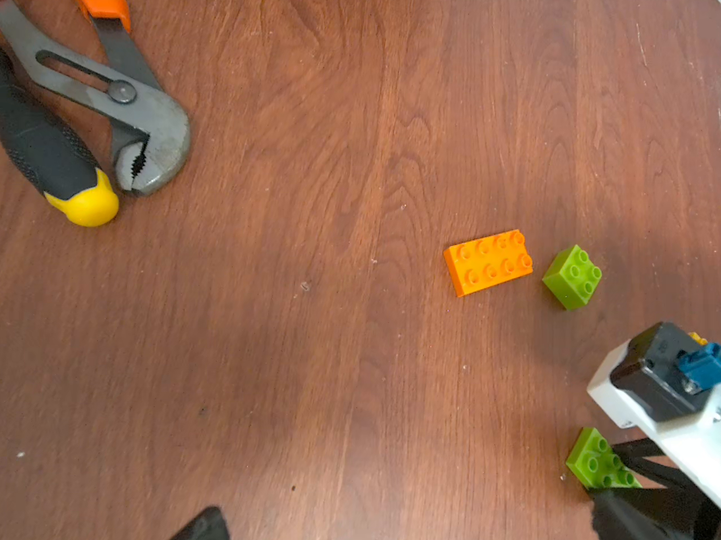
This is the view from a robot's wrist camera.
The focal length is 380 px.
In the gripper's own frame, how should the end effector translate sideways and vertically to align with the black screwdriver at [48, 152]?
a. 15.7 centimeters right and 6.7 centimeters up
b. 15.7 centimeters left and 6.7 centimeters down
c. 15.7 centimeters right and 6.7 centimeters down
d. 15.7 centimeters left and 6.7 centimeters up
d
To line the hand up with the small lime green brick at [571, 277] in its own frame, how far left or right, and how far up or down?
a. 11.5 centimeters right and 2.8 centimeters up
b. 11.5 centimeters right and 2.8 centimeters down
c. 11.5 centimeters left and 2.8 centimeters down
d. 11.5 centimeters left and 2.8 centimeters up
b
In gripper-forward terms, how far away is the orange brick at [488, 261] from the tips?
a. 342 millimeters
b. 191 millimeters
b
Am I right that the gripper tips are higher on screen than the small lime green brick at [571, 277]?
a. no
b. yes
a
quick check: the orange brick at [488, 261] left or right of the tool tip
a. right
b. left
a
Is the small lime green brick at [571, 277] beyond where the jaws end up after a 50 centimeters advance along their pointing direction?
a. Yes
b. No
b
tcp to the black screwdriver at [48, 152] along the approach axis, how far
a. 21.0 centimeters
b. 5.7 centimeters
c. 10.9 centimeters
c
